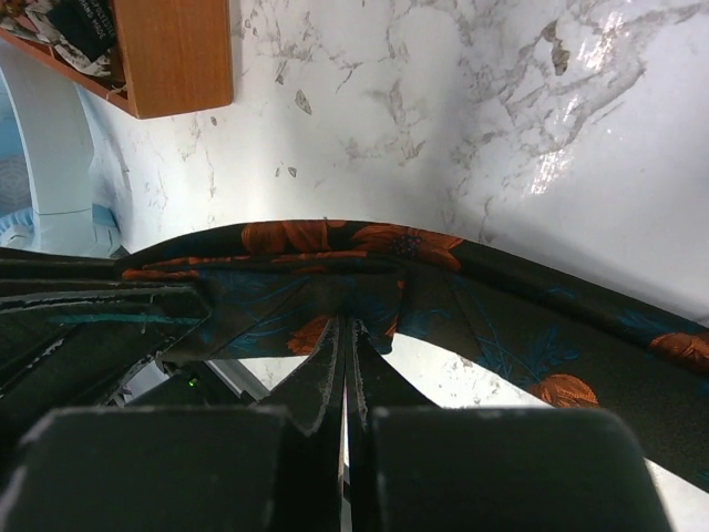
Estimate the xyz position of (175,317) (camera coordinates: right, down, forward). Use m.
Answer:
(-0.055, 0.016, 0.134)

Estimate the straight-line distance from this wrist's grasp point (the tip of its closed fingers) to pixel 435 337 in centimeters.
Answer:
3.2

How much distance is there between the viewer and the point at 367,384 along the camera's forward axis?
0.09 meters

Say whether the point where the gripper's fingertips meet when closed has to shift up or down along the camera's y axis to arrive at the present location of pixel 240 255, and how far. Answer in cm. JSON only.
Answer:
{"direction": "up", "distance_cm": 2.5}

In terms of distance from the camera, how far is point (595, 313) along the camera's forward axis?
12.2cm

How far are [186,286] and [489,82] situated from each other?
0.359ft

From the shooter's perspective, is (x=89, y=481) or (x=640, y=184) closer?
(x=89, y=481)

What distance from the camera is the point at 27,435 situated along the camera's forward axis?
0.397ft

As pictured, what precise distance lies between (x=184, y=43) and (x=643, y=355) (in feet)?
0.66

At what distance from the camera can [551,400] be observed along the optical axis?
13.4 centimetres

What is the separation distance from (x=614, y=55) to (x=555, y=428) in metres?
0.11

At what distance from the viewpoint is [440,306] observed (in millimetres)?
145

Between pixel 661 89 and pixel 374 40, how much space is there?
87 mm

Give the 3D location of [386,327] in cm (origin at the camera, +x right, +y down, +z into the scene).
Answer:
(1.1, 2.0, 14.6)

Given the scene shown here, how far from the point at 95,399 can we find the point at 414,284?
0.10m

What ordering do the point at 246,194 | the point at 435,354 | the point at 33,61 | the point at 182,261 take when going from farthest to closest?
the point at 33,61 → the point at 246,194 → the point at 435,354 → the point at 182,261

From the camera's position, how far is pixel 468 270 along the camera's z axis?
0.14 meters

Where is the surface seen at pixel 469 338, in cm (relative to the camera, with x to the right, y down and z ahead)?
(3.9, 2.4, 14.4)

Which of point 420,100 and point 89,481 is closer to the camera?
point 89,481

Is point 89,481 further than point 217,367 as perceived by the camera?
No

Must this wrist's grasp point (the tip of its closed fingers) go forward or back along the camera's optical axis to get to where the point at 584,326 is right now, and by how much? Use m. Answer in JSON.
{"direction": "back", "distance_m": 0.026}

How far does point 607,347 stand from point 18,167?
1.633ft

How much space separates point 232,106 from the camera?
215 millimetres

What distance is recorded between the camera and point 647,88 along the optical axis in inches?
3.99

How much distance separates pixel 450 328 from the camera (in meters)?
0.15

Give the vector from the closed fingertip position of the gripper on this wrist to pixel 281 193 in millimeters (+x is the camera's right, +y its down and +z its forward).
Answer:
(-33, -57, 66)

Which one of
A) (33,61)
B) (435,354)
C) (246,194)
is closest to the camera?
(435,354)
